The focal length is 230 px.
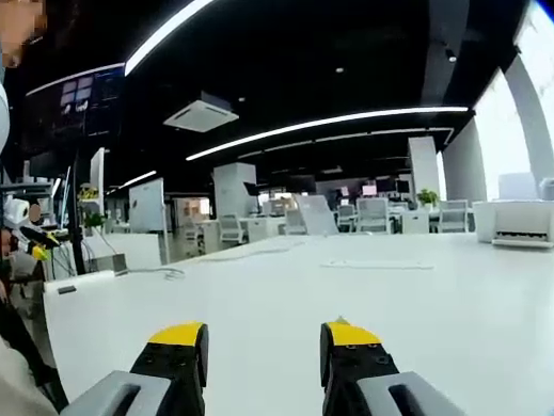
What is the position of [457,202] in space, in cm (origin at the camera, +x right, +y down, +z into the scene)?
(240.9, -12.6, 228.4)

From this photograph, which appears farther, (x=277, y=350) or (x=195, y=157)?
(x=195, y=157)

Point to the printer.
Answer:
(521, 224)

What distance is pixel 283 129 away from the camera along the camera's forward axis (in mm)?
4160

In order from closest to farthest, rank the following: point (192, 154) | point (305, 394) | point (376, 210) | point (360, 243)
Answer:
point (305, 394) < point (360, 243) < point (376, 210) < point (192, 154)

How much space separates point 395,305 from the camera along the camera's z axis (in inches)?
11.02

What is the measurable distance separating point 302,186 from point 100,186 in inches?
143.18

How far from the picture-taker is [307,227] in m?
1.45

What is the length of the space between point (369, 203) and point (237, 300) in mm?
2966

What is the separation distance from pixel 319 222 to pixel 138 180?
4.46 metres

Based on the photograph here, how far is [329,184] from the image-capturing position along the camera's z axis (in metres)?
5.37

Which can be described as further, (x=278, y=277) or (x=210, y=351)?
(x=278, y=277)

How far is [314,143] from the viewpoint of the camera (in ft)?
16.56

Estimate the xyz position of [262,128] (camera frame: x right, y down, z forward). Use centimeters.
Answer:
(-28.1, -157.9, 425.6)

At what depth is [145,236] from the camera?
6.022 feet

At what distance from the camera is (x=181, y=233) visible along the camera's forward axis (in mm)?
4654

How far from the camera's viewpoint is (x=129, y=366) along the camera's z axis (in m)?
0.15

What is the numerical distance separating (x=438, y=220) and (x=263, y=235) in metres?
2.84
